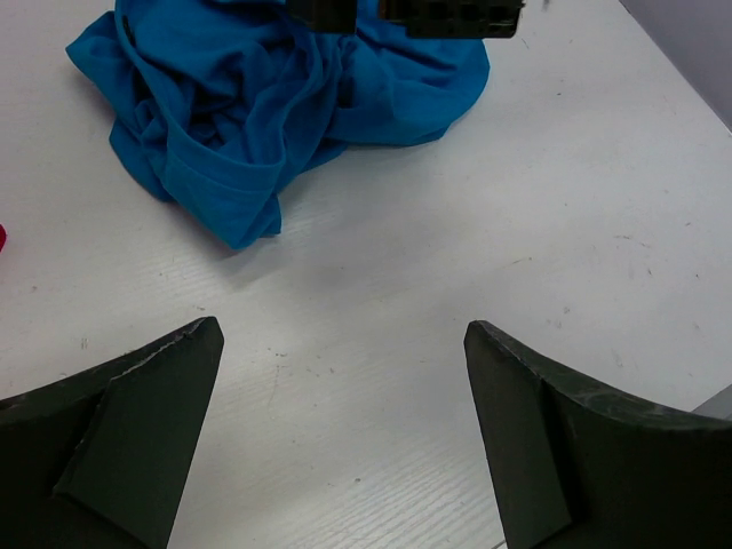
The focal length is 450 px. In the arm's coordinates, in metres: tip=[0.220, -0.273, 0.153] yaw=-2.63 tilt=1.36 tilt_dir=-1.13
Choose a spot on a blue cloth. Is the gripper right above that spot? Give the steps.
Blue cloth: pixel (232, 100)
Spot straight below the gripper: (285, 405)
Offset right in the image ≈ -0.054 m
Offset up in the image ≈ 0.181 m
Image right, in the arm's axes = (cos(yaw), sin(yaw)) = (cos(-2.63), sin(-2.63)) = (-0.872, -0.490)
Image up, in the arm's axes = (-sin(yaw), cos(yaw)) = (0.490, -0.872)
Move = offset right × image right + offset up × image up = -0.054 × (-0.872, -0.490) + 0.181 × (0.490, -0.872) = (0.136, -0.131) m
Target = tip + move = (0.220, -0.273) + (0.136, -0.131) = (0.356, -0.404) m
Length of the move = √(0.136² + (-0.131)²) = 0.189 m
Lined up (within 0.02 m)? 0.189 ≥ 0.02, so no
